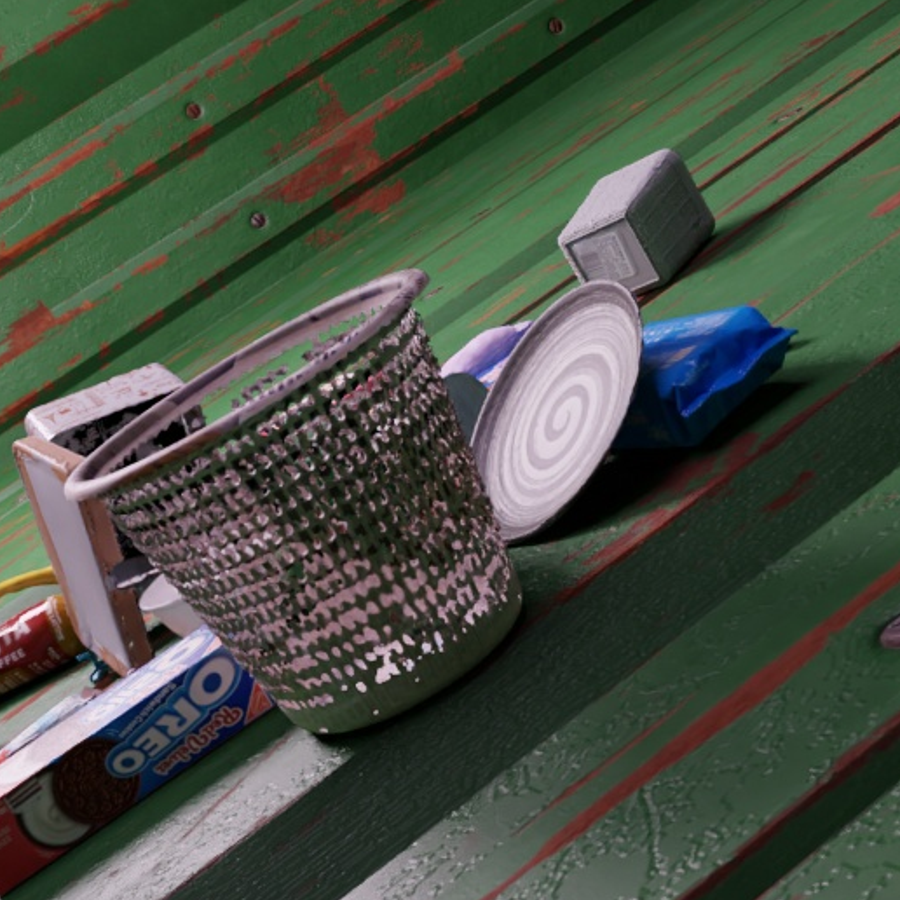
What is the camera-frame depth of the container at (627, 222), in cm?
141.2
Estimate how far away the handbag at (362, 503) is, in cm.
103.8
